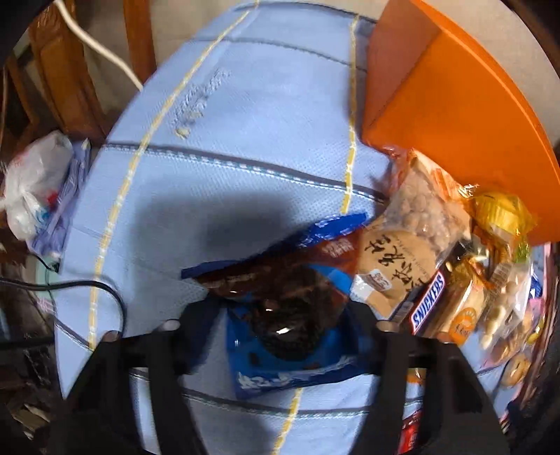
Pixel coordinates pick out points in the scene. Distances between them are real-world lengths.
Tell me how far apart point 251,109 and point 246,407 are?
0.217 meters

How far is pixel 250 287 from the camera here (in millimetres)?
93

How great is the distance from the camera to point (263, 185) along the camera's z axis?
137 millimetres

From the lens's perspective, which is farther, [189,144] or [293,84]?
[293,84]

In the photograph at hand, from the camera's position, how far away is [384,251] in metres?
0.109

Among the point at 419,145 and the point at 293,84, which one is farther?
the point at 293,84

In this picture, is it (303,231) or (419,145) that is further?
(419,145)

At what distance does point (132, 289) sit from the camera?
11.5 cm

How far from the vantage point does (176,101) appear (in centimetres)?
14.4

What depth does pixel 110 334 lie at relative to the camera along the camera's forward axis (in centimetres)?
6.1

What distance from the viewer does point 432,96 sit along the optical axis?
0.081m

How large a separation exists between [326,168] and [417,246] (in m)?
0.080

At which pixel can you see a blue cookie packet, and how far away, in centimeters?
(290,308), 8.6 centimeters

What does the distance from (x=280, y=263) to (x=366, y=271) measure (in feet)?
0.180

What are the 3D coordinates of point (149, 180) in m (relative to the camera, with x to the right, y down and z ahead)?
(-0.090, -0.036, 0.130)

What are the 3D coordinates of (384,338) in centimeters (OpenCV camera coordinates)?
(4.0, 4.1, 6.7)

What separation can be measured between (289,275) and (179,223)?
0.264ft

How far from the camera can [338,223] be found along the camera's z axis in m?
0.097

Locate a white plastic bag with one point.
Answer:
(34,182)
